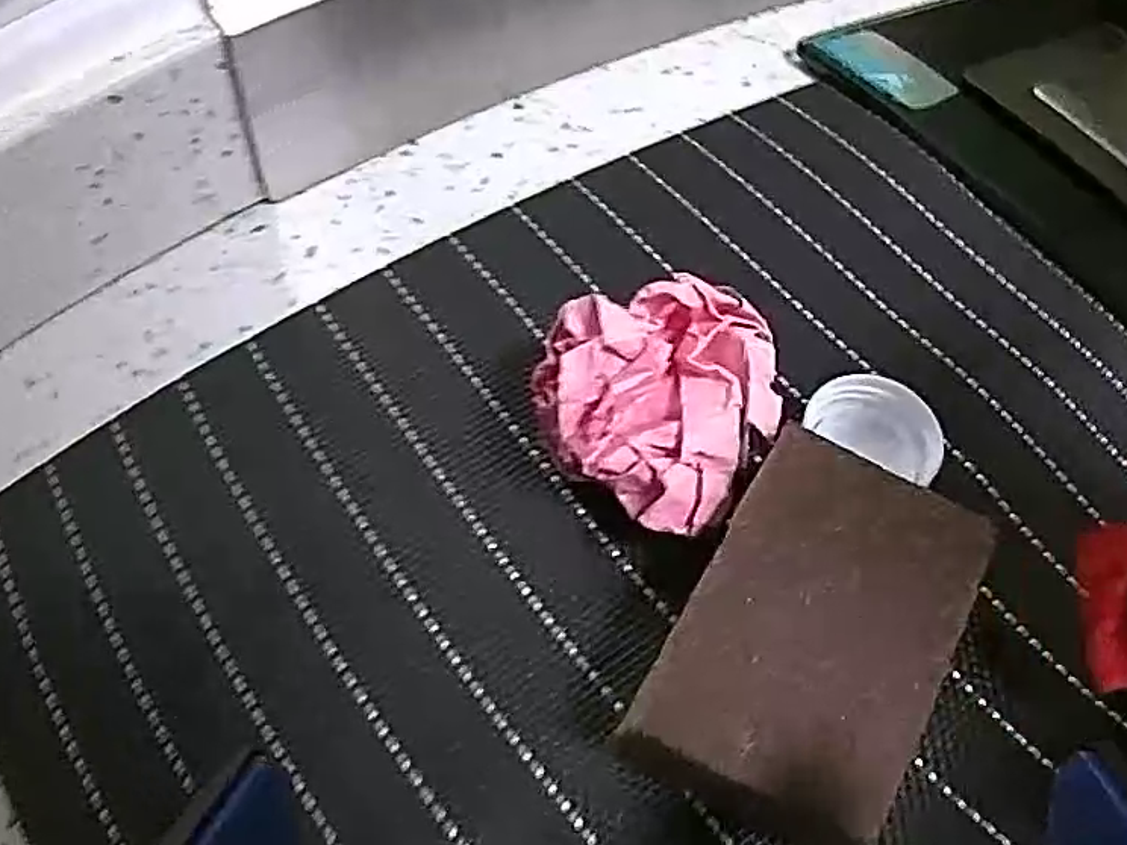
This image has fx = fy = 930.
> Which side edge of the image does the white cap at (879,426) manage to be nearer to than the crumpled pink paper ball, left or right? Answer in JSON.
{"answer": "right"}
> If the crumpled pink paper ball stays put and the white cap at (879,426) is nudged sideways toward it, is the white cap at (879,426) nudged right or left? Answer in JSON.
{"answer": "left"}
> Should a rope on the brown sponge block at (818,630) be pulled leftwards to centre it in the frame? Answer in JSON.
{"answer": "yes"}
